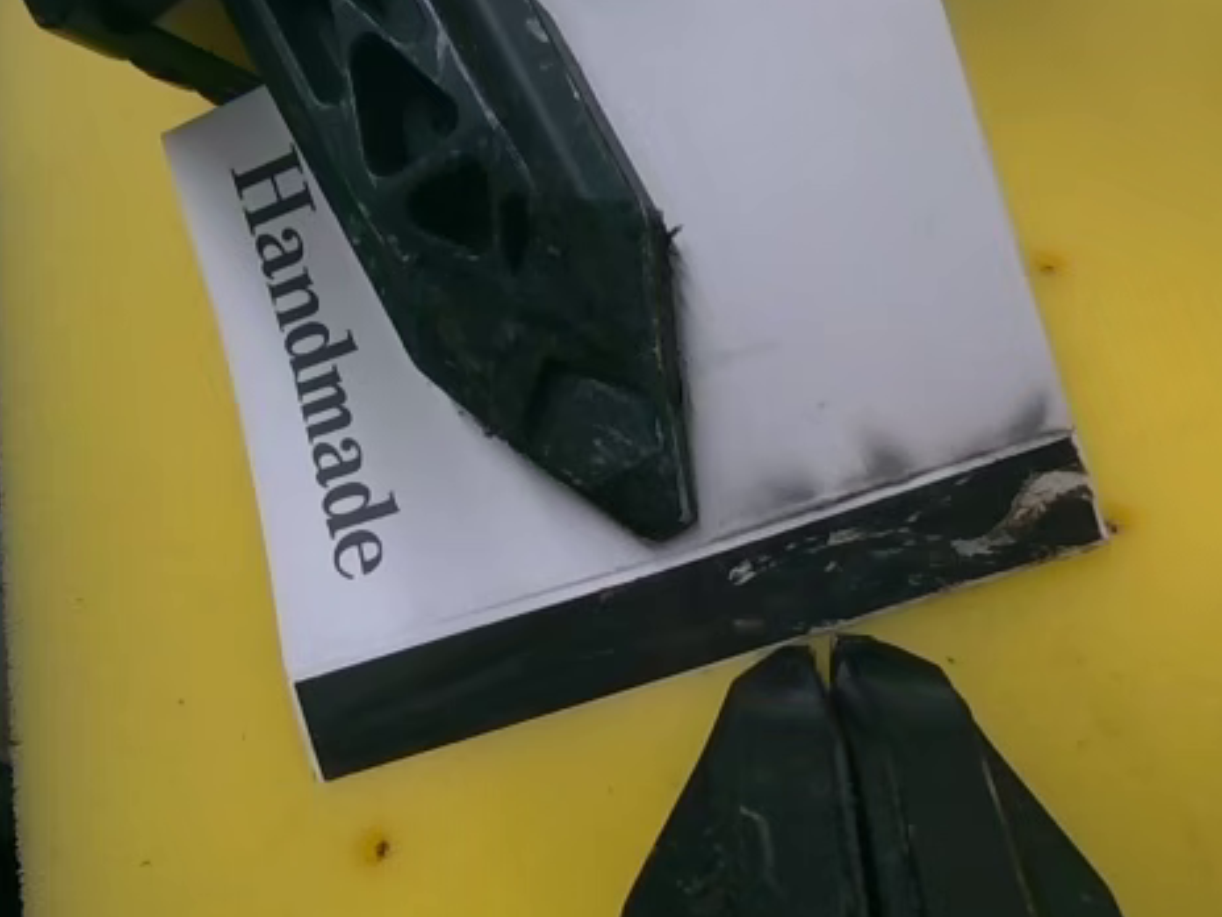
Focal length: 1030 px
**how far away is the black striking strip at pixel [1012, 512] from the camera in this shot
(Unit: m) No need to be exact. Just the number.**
0.10

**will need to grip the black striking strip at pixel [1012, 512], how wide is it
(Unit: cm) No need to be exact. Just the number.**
1

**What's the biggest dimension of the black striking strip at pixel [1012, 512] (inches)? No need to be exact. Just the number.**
3

